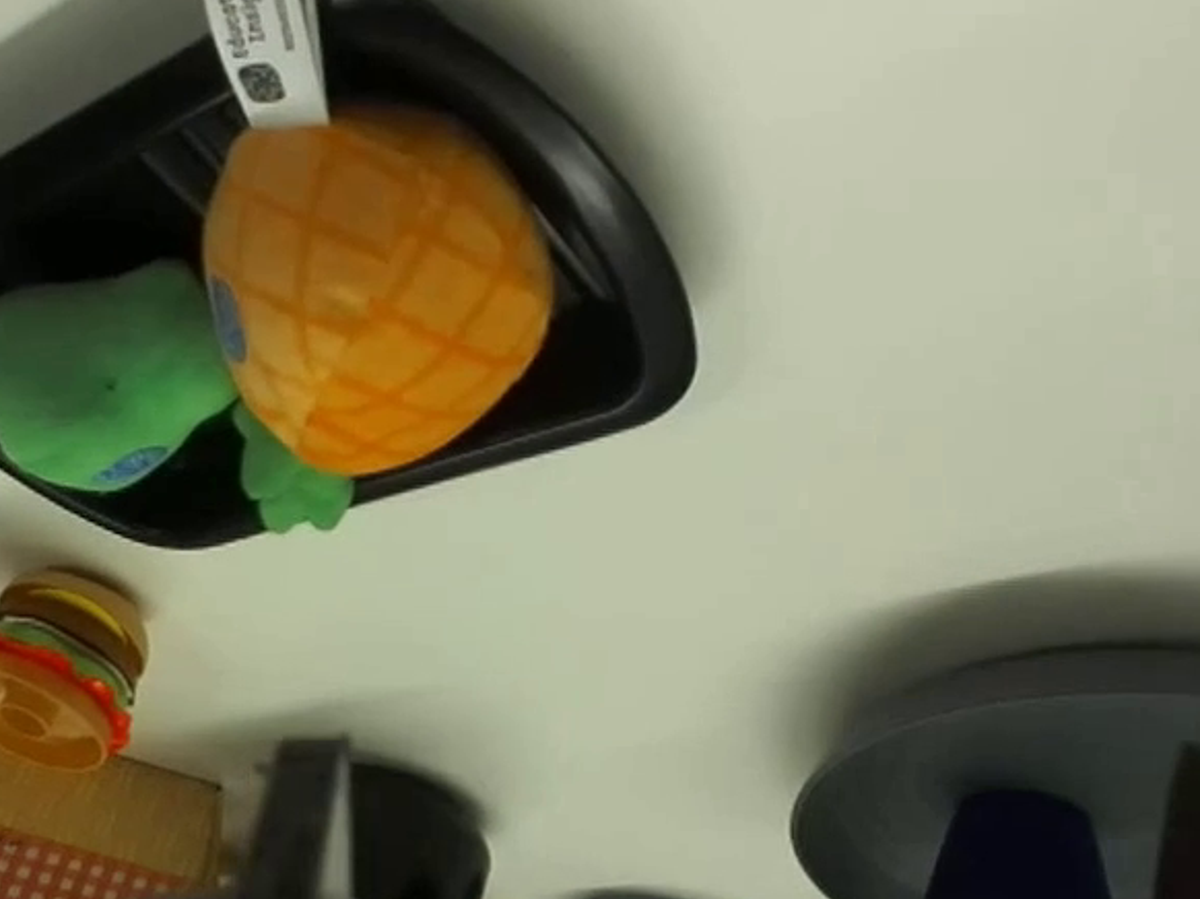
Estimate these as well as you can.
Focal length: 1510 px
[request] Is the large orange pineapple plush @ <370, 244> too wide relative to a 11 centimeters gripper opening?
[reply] Nope
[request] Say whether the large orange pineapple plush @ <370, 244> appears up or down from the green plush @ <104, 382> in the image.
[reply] Up
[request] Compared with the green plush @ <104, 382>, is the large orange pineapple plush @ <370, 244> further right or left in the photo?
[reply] Right
